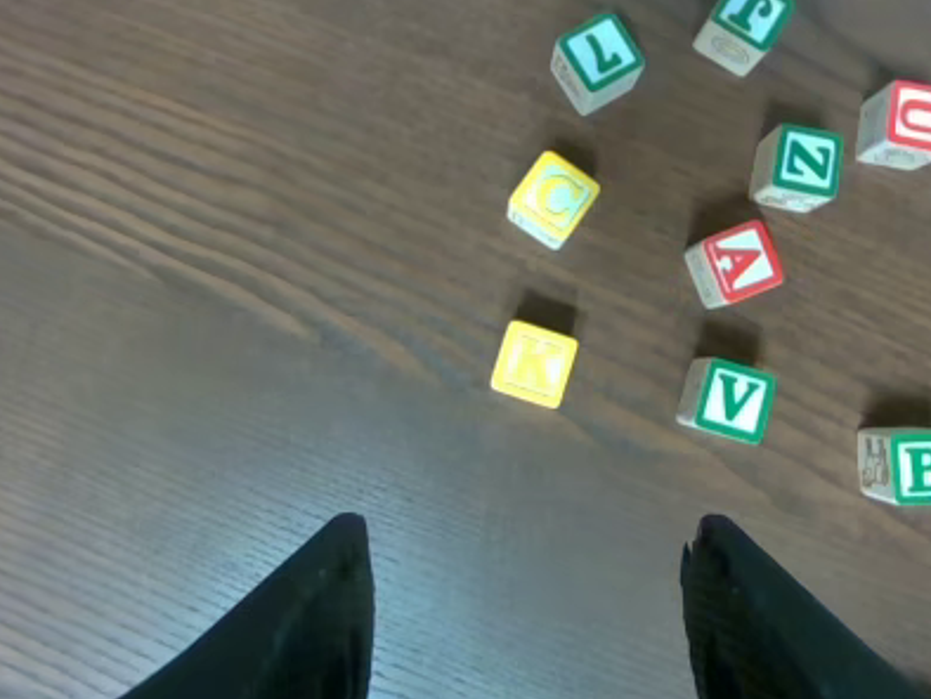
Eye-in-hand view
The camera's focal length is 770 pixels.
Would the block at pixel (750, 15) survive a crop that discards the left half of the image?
yes

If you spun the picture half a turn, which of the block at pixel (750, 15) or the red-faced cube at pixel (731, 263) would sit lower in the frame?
the block

